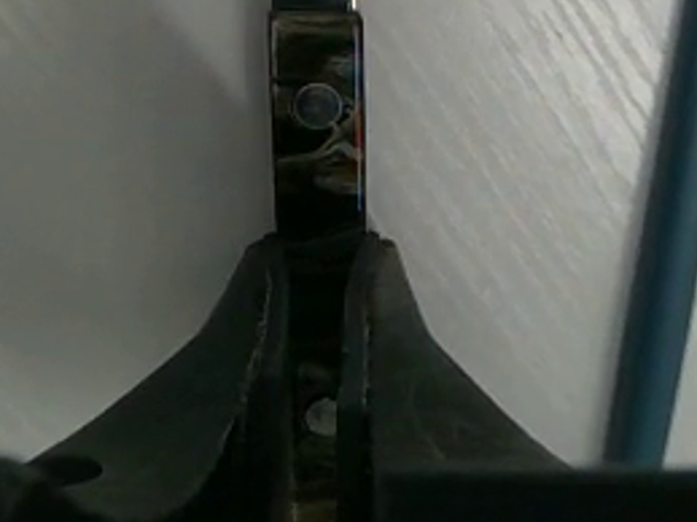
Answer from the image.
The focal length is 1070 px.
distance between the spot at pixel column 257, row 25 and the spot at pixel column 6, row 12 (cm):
3
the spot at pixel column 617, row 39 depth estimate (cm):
14
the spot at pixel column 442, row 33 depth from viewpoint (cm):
14
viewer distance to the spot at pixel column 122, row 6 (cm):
13
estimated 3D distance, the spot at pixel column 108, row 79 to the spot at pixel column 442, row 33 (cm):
4
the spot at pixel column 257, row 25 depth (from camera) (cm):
14
